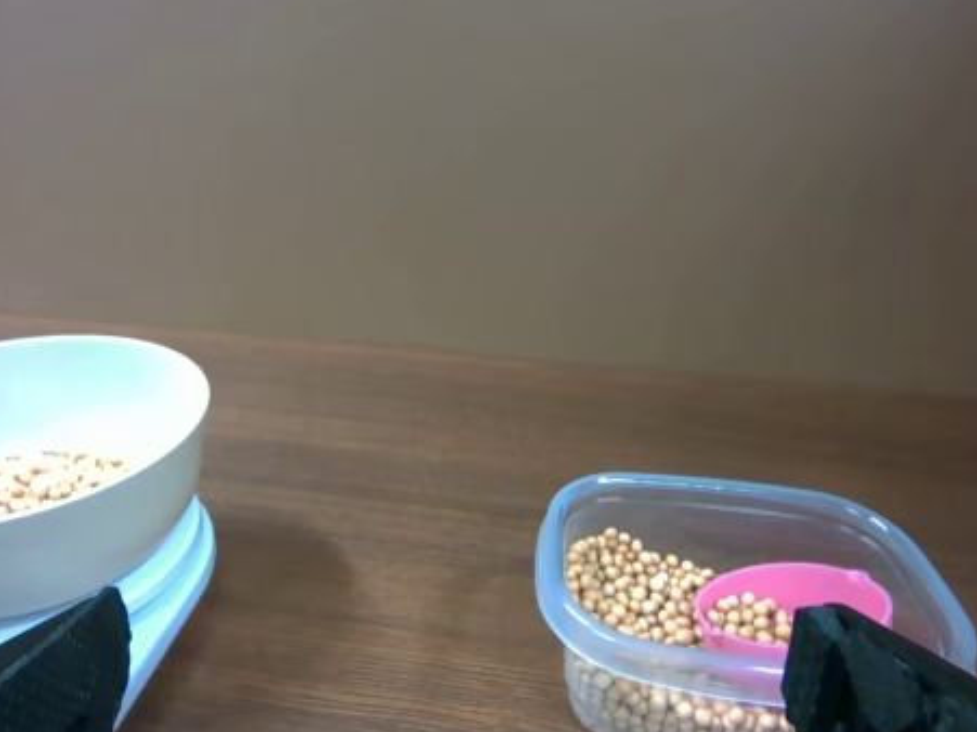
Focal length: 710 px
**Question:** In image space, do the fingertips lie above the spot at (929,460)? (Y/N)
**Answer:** N

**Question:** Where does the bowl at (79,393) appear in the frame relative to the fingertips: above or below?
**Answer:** above

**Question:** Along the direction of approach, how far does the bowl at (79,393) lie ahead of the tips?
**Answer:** about 26.6 centimeters

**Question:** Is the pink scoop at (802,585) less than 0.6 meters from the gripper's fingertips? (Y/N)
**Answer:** Y

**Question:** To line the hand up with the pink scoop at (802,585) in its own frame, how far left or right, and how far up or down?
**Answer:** 14.7 centimeters to the right / 14.1 centimeters down

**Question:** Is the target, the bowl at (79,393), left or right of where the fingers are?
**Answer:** left

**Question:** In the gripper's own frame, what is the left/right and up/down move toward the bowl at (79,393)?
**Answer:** 21.2 centimeters to the left / 9.3 centimeters down

